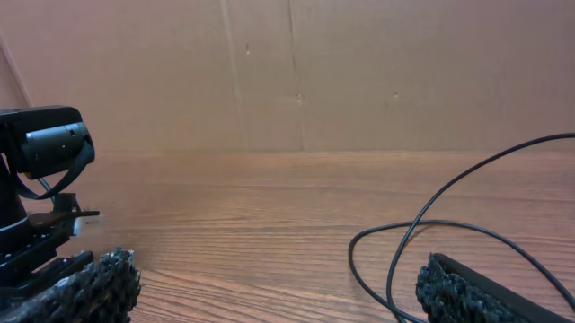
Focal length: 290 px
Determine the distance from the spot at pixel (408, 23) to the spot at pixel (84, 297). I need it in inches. Straight line: 22.9 in.
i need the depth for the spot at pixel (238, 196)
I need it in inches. The camera is 20.0 in from the spot at pixel (238, 196).
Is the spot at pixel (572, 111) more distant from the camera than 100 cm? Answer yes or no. No.
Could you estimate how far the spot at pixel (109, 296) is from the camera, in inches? Roughly 3.1 in from the viewpoint.
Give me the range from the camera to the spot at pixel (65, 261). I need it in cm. About 29.2 cm from the camera.
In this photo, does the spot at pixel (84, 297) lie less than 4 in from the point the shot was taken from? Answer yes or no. Yes.
